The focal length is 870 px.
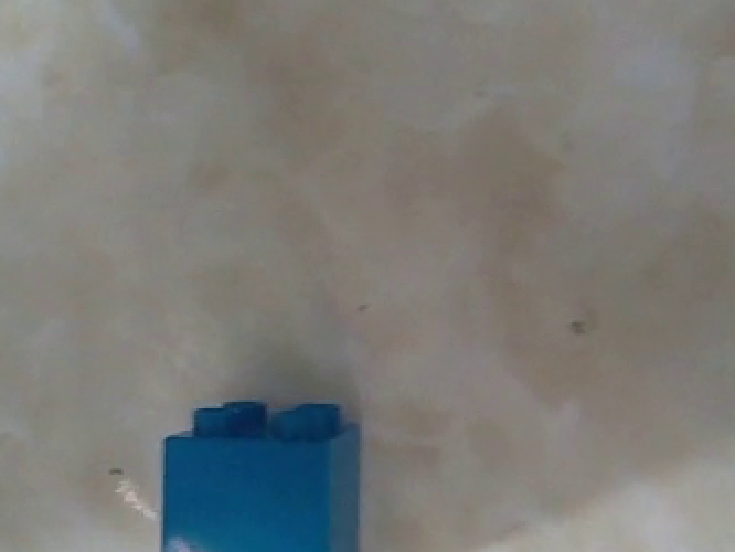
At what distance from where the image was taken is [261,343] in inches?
7.56

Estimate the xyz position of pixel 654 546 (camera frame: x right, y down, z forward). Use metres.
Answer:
(0.060, 0.056, 0.174)

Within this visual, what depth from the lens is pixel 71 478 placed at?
0.198m

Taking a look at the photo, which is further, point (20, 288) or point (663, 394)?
point (20, 288)

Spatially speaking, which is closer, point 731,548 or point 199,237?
point 731,548

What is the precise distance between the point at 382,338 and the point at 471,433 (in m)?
0.028

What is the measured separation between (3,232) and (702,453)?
16.3 centimetres

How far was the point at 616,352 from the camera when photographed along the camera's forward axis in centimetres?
17.8

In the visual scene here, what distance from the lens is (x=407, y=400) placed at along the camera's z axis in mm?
185

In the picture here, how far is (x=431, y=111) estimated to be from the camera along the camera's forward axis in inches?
7.42

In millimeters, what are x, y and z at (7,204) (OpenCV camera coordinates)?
(-82, -16, 205)

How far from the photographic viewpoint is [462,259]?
0.608 feet

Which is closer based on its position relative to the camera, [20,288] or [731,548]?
[731,548]

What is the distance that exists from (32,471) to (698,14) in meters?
0.177

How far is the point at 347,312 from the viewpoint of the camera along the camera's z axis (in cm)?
18.9

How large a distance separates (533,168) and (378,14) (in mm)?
48

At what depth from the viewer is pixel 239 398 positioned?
19.2cm

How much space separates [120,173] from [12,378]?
0.175 feet

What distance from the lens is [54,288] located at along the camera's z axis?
0.202 metres

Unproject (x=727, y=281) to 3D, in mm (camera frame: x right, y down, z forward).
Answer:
(74, 1, 175)
